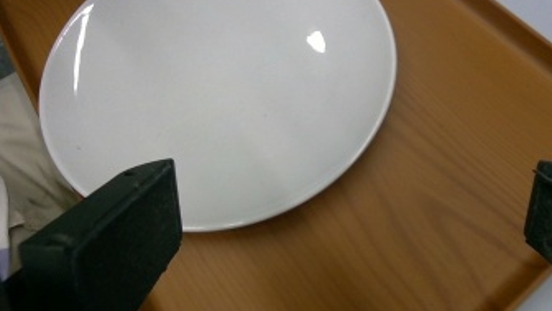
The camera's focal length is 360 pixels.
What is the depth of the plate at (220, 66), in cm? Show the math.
Actual span ≈ 20.3 cm
Opposite edges: (40, 92), (391, 92)
Apparent span = 391 - 40 = 351 px
Distance from the camera = focal length * actual span / apparent span = 360 * 20.3 / 351 = 20.8 cm
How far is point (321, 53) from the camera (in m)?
0.22
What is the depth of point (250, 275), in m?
0.17
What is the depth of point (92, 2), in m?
0.23
